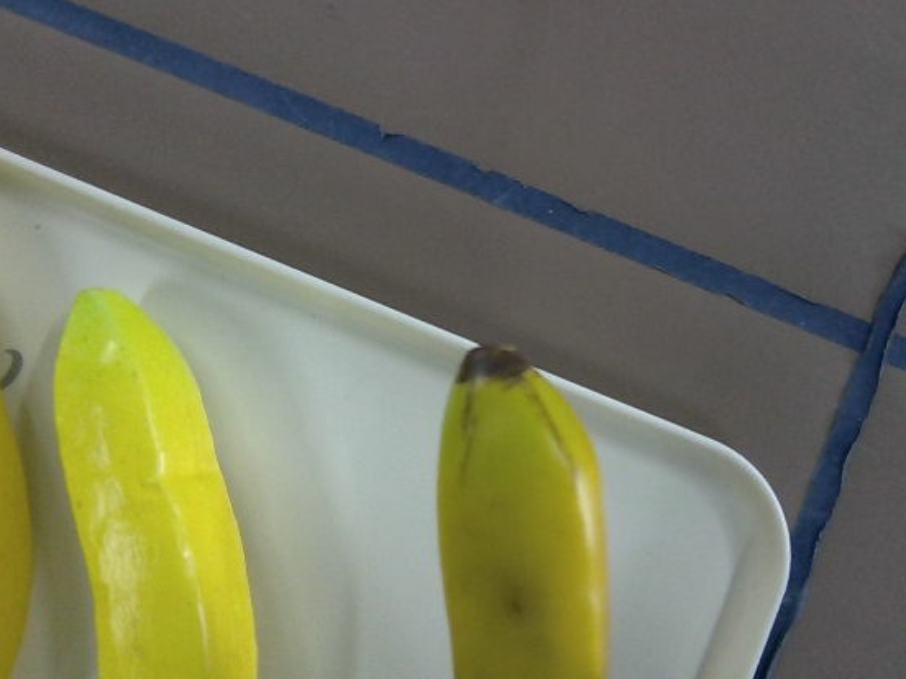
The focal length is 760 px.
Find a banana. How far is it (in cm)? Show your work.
Pixel: (521, 502)
Endpoints: (438, 533), (602, 522)
Size in the image = sqrt((602 - 438)**2 + (533 - 522)**2) = 164 px
Physical size ~ 3.5 cm
Depth = focal length * physical size / size in the image = 760 * 3.5 / 164 = 16.2 cm
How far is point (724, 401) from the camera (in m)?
0.235
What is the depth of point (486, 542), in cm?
15.5
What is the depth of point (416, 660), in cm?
22.8
